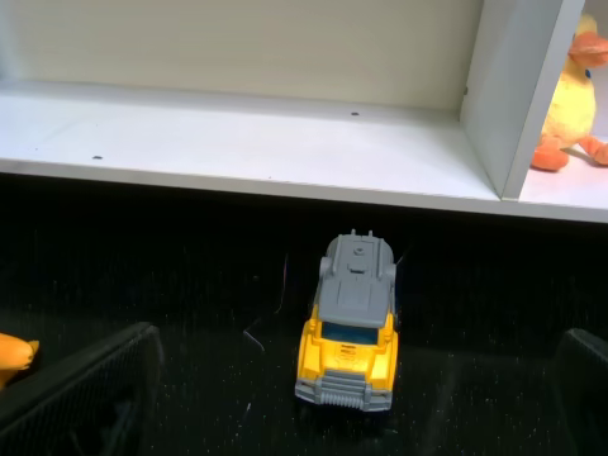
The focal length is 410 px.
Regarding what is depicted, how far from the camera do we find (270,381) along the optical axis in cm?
26.4

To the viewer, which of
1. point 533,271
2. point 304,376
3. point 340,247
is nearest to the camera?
point 304,376

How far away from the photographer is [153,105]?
1.392 ft

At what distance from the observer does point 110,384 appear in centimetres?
8.3

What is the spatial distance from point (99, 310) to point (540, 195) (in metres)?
0.334

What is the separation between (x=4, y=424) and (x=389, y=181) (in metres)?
0.264

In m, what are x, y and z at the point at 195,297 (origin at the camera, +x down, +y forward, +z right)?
(0.054, 0.329, -0.084)

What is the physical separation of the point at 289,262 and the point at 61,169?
0.189 metres

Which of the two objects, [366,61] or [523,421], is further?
[366,61]

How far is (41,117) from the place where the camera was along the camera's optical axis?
1.287 feet

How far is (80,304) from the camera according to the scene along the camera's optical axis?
1.056 ft

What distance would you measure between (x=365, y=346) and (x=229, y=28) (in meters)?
0.360

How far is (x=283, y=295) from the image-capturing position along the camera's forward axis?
330 millimetres

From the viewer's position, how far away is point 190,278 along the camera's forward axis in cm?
34.9

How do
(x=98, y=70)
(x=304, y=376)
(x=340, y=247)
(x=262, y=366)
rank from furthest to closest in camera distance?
(x=98, y=70), (x=262, y=366), (x=340, y=247), (x=304, y=376)

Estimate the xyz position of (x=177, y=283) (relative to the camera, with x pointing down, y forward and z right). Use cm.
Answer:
(4.5, 34.3, -10.2)

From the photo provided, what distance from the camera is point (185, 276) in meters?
0.349

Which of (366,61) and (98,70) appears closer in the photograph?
(366,61)

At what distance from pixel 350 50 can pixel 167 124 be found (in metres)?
0.198

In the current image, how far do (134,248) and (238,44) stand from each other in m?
0.235

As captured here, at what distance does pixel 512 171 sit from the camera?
26.5 cm

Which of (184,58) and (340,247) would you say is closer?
(340,247)

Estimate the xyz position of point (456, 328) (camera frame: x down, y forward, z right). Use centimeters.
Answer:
(7.5, 29.8, 11.4)
